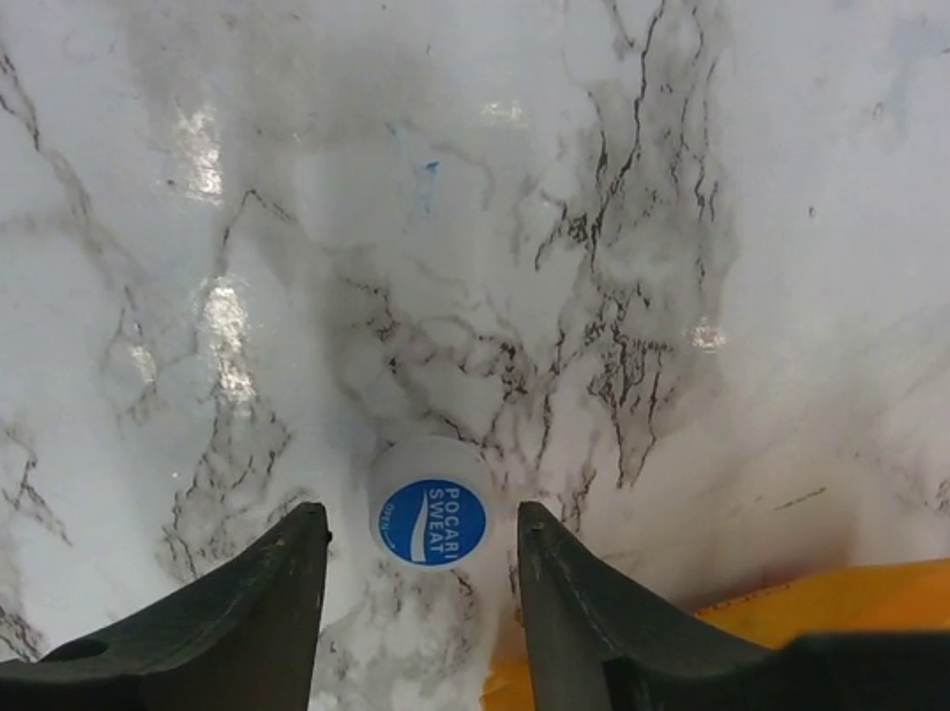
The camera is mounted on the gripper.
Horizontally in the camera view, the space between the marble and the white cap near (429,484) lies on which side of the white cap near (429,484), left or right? right
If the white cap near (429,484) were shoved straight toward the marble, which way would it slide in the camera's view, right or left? right
